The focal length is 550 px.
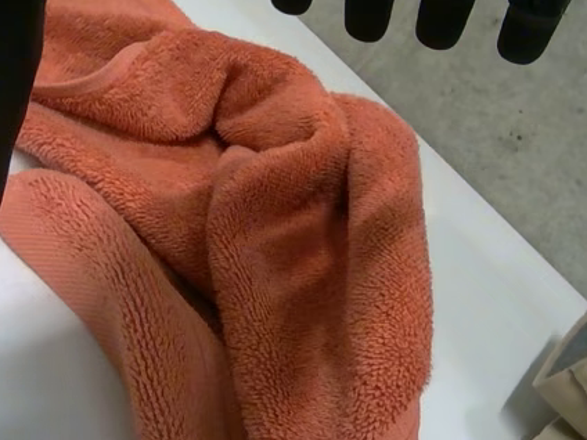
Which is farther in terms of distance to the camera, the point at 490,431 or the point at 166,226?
the point at 490,431

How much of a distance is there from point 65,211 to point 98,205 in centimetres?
1.2

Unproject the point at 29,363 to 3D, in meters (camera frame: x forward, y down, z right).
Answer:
(0.171, 0.046, -0.085)

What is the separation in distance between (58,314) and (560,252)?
0.593 metres

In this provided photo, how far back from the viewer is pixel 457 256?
464 mm

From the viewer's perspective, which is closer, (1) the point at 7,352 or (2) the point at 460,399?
(1) the point at 7,352

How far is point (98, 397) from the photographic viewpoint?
17.7 cm

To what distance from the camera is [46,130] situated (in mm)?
224

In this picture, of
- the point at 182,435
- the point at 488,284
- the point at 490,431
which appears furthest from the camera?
the point at 488,284

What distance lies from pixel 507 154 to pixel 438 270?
294 millimetres

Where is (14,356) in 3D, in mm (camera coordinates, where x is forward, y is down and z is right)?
(170, 44, -89)

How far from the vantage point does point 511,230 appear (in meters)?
0.645

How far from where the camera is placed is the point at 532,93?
0.627 m

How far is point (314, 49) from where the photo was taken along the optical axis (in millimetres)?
690

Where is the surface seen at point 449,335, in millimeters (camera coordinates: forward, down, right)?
(354, 75, 100)

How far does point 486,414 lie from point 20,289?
25.9 centimetres

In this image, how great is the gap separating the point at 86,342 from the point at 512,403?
27.0 cm

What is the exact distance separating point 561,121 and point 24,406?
615 millimetres

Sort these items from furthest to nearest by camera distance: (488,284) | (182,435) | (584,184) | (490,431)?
(584,184) > (488,284) > (490,431) > (182,435)

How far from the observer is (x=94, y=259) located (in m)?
0.189

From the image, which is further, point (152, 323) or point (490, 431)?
point (490, 431)

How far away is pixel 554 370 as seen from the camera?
327 mm

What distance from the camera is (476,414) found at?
1.014ft
